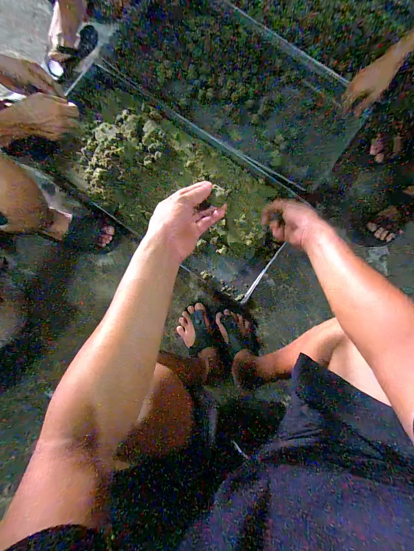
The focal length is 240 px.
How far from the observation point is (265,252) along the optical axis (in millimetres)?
751

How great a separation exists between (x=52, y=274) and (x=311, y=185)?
30.13 inches

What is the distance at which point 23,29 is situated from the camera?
0.934 metres

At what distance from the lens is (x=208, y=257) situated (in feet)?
2.540

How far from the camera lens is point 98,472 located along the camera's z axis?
23.0 cm

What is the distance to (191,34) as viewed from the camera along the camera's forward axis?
2.545 feet

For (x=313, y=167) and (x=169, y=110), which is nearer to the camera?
(x=313, y=167)

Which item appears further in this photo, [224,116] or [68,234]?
[224,116]

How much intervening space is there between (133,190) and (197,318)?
0.445m

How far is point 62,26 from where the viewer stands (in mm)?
798

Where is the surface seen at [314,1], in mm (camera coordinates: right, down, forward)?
(285, -729, 655)

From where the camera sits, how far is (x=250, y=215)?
75.4 cm

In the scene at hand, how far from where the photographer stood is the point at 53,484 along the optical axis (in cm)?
20.6

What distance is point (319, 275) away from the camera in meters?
0.425

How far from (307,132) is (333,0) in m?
0.293

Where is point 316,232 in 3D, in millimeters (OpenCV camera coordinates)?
(193, -76, 431)

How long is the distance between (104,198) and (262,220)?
48.4 cm

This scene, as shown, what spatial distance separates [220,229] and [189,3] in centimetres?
69.3

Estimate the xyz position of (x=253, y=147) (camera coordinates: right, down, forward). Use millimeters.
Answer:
(149, -412, 789)

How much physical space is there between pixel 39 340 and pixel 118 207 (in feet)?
1.400
